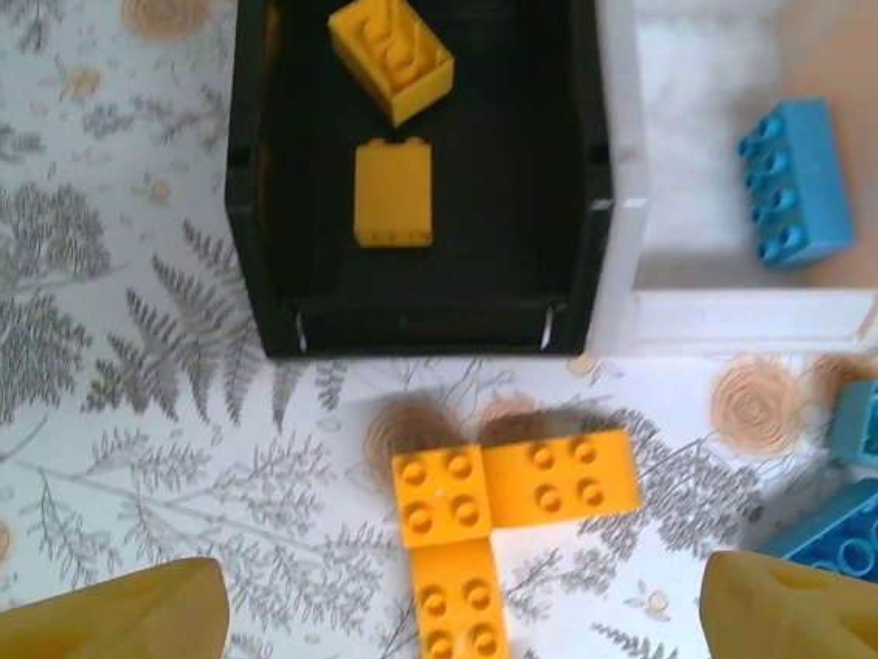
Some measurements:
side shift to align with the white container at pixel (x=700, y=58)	Right: 0.115 meters.
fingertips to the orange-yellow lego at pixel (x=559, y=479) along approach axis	0.118 meters.
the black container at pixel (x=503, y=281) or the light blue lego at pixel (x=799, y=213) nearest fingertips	The black container.
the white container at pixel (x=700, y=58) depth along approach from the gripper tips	0.249 meters.
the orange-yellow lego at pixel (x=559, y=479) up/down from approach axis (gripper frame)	Down: 0.070 meters.
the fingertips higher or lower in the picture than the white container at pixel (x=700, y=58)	Lower.
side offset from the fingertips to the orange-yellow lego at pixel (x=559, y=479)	Right: 0.039 meters.
